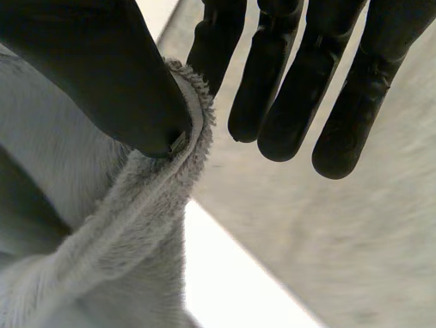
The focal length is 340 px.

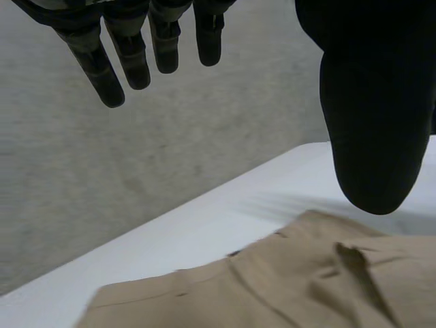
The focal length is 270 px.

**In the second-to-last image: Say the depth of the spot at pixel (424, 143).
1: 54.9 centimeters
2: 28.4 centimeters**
1

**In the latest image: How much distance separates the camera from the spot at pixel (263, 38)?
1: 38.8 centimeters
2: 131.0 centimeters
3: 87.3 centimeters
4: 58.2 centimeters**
3

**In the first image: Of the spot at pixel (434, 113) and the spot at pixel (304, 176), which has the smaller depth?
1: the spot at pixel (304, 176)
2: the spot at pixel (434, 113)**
2

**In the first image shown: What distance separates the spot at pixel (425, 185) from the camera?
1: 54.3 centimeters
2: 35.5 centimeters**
1

